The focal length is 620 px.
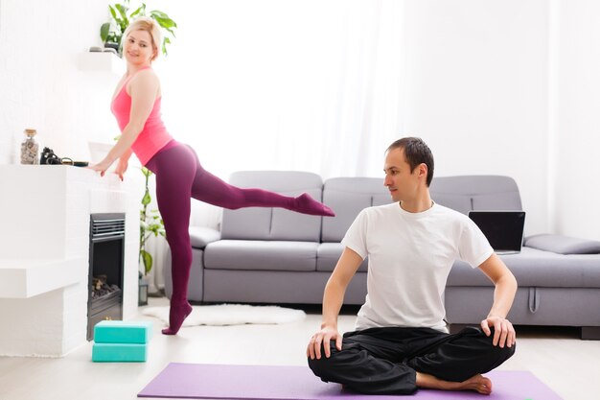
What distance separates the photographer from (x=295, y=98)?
5.08m

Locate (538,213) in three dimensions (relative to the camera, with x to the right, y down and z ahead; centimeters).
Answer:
(191, 11, 496)

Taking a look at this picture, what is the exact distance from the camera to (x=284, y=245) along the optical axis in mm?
4141

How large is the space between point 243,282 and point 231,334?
0.75 meters

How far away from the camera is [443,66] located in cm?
506

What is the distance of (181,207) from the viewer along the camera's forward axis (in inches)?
127

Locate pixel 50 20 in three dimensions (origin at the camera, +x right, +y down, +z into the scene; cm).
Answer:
(-144, -103, 355)

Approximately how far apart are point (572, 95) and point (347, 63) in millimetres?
1724

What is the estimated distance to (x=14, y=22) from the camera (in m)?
3.17

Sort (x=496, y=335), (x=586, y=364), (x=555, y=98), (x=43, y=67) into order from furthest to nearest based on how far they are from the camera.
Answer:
(x=555, y=98) → (x=43, y=67) → (x=586, y=364) → (x=496, y=335)

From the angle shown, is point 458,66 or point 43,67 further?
point 458,66

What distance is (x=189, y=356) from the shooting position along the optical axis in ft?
9.16

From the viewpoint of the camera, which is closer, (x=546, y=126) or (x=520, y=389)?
(x=520, y=389)

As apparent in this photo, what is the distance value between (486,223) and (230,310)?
1.67 metres

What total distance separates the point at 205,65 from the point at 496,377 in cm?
352

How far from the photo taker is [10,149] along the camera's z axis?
10.2 ft

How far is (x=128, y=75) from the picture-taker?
10.9ft

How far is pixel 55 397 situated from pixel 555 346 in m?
2.40

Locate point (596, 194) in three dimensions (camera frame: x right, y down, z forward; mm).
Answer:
(1970, -38, 4102)

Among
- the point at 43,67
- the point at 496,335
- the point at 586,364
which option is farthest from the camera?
the point at 43,67

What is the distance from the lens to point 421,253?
2.19 m

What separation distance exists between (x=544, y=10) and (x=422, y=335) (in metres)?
3.76

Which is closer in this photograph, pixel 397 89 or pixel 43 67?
pixel 43 67
